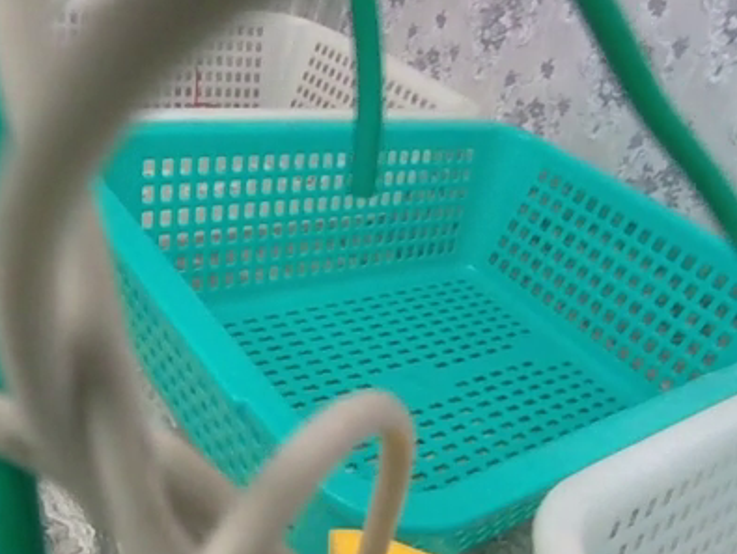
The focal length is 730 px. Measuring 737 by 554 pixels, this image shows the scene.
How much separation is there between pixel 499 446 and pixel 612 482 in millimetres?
163

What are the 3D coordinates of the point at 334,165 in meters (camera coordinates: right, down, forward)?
(-0.021, -0.068, 0.446)

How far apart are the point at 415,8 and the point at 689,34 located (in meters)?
0.242

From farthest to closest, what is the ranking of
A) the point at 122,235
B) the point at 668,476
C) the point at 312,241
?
the point at 312,241
the point at 122,235
the point at 668,476

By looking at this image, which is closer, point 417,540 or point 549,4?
point 417,540

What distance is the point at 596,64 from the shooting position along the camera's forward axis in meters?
0.538

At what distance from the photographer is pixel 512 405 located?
425mm

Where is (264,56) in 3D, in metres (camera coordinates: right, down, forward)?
(-0.099, -0.208, 0.688)

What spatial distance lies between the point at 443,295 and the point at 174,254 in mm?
199

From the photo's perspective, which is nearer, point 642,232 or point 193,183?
point 193,183

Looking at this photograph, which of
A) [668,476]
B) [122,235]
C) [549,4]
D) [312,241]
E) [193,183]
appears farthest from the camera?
[549,4]

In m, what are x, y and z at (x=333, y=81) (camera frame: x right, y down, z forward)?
(-0.033, -0.178, 0.666)

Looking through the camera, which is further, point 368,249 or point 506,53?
point 506,53

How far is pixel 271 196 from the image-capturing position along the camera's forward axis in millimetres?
422

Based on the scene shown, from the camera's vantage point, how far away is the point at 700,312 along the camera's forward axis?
0.451 meters

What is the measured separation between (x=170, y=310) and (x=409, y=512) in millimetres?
103

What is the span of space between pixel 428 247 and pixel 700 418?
0.916 feet

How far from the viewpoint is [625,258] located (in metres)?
0.485

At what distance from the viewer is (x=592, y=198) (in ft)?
1.651

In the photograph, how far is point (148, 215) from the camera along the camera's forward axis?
0.372m

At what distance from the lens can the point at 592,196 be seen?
503 mm

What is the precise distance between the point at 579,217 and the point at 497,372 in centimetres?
13.0

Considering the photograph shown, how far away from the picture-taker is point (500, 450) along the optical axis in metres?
0.387
